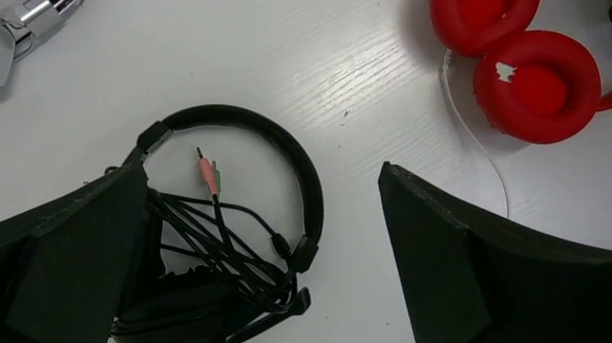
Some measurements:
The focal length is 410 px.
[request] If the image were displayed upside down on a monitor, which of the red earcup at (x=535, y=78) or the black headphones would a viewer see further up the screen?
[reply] the black headphones
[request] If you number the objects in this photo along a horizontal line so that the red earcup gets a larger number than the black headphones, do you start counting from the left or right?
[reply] left
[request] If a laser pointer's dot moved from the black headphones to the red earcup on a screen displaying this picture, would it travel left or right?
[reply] right
